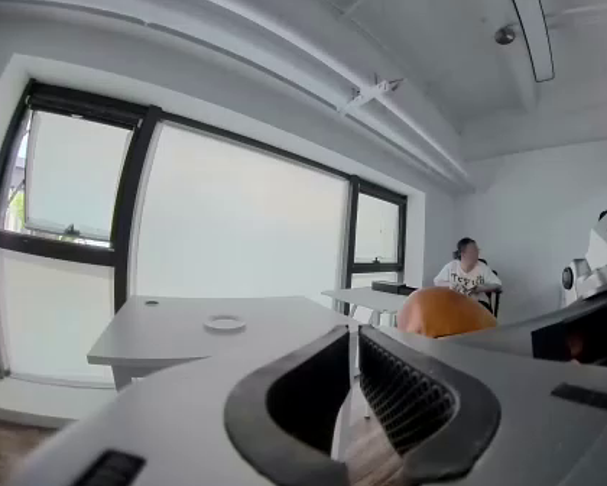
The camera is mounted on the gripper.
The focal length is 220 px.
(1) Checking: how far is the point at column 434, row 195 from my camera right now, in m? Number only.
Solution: 2.16
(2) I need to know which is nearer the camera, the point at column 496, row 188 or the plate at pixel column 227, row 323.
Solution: plate at pixel column 227, row 323
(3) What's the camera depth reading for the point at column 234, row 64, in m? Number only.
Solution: 0.97
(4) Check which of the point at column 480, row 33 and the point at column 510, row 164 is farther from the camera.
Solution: point at column 510, row 164
